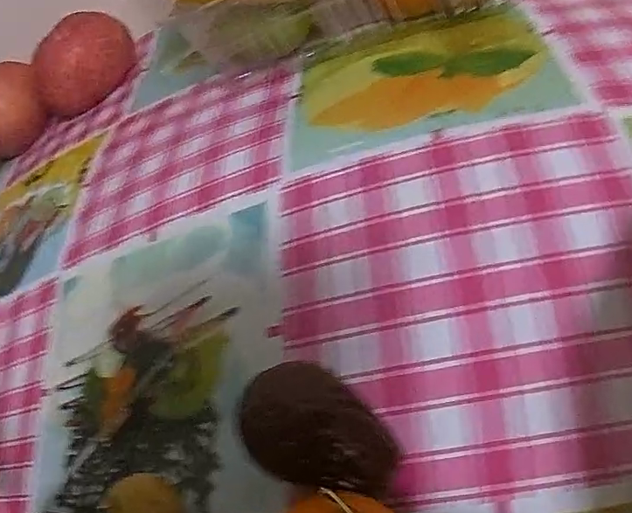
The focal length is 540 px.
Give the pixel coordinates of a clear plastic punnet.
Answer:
[364,0]

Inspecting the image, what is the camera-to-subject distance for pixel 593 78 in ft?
0.599

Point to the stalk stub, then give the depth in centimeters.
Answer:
(346, 510), 10.6 centimeters

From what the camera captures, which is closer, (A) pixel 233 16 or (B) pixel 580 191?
(B) pixel 580 191

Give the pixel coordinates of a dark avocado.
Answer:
[316, 428]

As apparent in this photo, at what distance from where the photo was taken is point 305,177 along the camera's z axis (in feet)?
0.681

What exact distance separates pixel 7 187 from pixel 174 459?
11.74 inches

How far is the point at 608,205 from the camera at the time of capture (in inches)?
5.96

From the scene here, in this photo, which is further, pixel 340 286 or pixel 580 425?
pixel 340 286

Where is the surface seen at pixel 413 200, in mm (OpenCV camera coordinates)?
(32, -20, 180)

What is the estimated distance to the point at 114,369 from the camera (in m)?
0.200

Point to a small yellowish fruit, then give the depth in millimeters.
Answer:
(146,509), 142 millimeters

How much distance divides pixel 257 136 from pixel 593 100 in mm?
140

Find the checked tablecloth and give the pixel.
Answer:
(470, 287)

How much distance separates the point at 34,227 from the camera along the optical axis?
0.964 ft

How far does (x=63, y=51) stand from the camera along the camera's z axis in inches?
13.07

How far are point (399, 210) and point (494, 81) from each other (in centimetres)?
7.3

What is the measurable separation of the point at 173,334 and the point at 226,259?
0.035 metres

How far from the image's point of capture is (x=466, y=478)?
0.128 meters

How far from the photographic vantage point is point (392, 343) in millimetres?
157

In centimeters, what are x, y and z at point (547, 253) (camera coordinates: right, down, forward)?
(6.9, -0.4, 15.2)

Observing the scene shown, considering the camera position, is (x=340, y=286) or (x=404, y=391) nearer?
(x=404, y=391)
